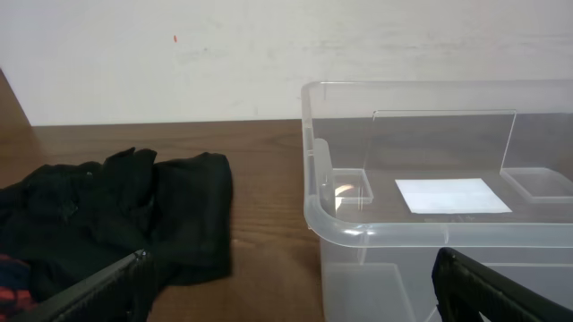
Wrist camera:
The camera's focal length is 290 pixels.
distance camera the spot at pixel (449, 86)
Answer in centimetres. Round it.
37 cm
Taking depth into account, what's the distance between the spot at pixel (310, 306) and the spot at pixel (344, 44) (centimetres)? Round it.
46 cm
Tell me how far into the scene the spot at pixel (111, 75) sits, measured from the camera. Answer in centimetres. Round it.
58 cm
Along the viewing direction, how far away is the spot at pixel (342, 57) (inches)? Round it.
22 in
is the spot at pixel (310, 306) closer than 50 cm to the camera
yes
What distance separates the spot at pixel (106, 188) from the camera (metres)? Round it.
0.31 m
